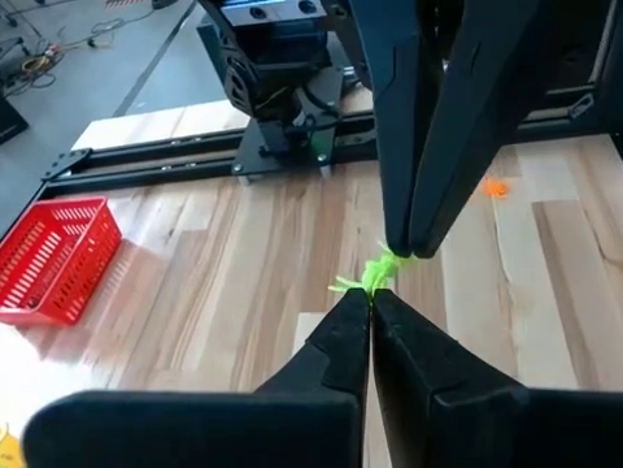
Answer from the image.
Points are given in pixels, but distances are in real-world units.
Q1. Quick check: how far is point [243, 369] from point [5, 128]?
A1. around 3189 millimetres

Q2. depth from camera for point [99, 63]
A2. around 3249 millimetres

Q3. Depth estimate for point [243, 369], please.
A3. around 370 millimetres

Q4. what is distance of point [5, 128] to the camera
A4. around 2797 millimetres

